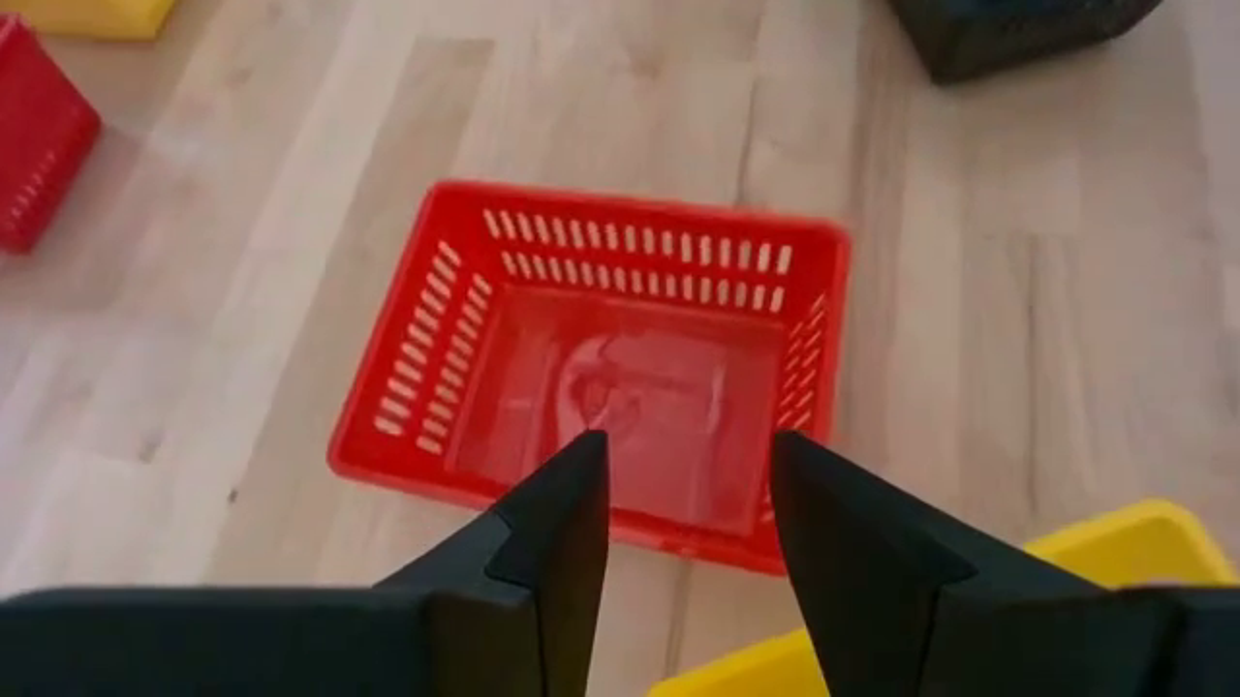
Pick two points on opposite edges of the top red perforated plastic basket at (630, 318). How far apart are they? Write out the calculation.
True span ≈ 15.5 cm
Opposite edges: (386, 304), (830, 406)
Apparent span = √((830 - 386)² + (406 - 304)²) = 456 px
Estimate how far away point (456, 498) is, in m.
0.198
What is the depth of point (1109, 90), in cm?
28.8
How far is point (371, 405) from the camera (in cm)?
21.7
